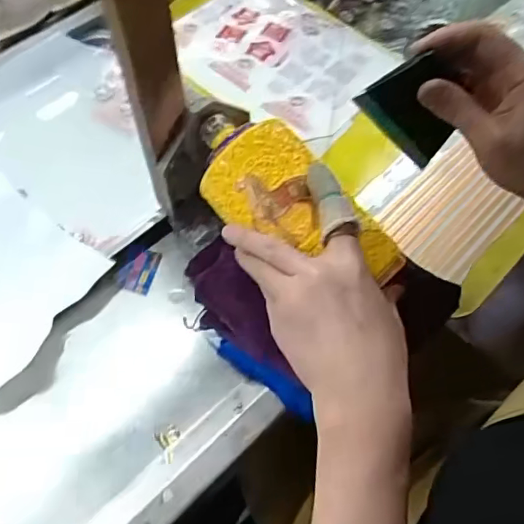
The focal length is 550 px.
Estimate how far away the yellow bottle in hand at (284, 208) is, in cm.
42.3
